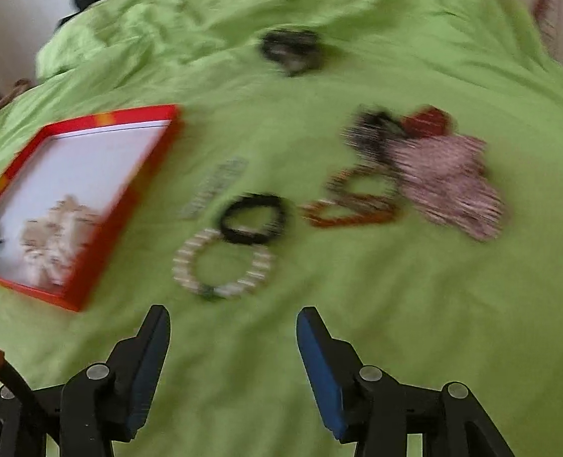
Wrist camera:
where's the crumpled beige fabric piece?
It's inside the red-rimmed white tray.

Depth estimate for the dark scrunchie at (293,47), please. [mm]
385

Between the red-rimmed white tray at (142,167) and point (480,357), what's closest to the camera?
point (480,357)

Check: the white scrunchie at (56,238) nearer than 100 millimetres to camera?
No

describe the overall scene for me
A dark gripper points at a wrinkled, brightly colored cloth with small accessories spread over it. Most of them look like hair ties and beaded bracelets, and there's an open container off to the left. The image is a bit blurry.

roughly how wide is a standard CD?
A standard CD is about 12 cm across.

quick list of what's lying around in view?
scrunchies, beaded bracelets, black band, tray, green cloth

